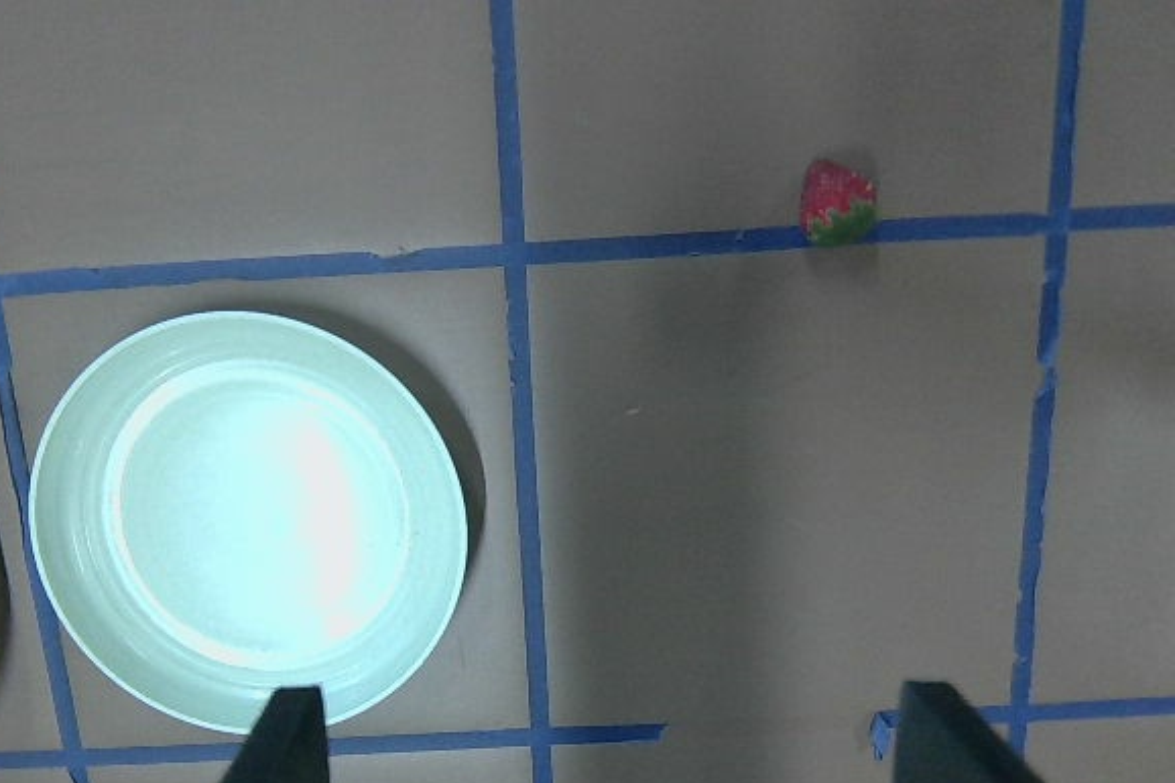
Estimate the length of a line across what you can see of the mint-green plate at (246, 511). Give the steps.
True span ≈ 19.6 cm
Edge pixels: (34, 542), (462, 496)
Apparent span = sqrt((462 - 34)^2 + (542 - 496)^2) = 430 px
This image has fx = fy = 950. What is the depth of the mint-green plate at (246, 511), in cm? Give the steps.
Depth = focal length * true span / apparent span = 950 * 19.6 / 430 = 43.3 cm
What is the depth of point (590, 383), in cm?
43.5
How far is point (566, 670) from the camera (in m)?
0.471
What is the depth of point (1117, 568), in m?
0.456
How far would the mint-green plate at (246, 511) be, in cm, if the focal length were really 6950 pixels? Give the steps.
Depth = focal length * true span / apparent span = 6950 * 19.6 / 430 = 316.8 cm
